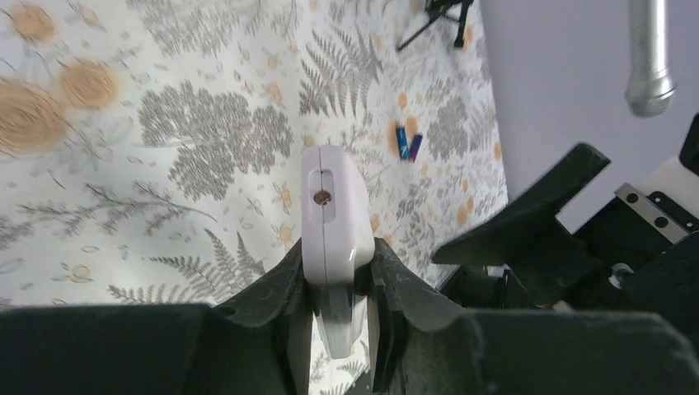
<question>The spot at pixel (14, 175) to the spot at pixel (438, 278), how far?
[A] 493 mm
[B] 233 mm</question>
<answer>[A] 493 mm</answer>
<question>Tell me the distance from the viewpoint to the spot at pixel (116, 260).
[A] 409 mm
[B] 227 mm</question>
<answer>[B] 227 mm</answer>
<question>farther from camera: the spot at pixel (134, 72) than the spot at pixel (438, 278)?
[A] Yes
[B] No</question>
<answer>[B] No</answer>
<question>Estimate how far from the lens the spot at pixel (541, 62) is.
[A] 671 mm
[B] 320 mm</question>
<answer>[A] 671 mm</answer>
